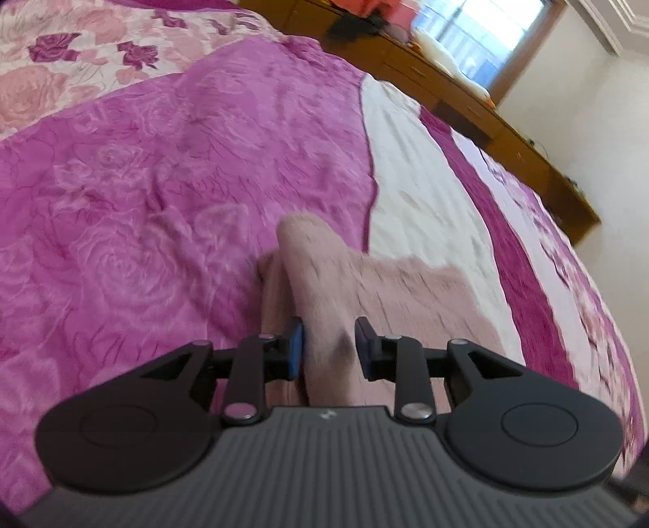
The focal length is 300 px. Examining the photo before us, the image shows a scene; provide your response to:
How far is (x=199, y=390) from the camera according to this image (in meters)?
0.072

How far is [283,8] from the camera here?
1.620 metres

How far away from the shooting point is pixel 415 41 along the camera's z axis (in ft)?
6.318

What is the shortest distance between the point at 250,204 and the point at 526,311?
484 millimetres

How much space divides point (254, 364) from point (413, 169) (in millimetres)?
569

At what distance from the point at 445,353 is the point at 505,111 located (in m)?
3.113

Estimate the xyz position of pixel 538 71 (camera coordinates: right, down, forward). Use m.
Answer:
(2.026, -1.730, 1.986)

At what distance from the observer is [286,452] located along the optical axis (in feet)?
0.157

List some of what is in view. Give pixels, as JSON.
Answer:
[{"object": "window", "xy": [486, 41]}, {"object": "pink knit garment", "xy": [389, 293]}]

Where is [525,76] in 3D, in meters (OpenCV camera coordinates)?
(1.875, -1.668, 2.057)

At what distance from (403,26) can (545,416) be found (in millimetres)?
2720

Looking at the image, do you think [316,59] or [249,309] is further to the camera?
[316,59]

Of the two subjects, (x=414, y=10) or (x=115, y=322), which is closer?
(x=115, y=322)

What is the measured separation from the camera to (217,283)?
20.0cm

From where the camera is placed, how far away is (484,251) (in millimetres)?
503

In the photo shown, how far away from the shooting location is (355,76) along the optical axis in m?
1.033

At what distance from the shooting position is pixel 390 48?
179.9 centimetres

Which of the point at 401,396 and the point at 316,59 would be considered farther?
the point at 316,59
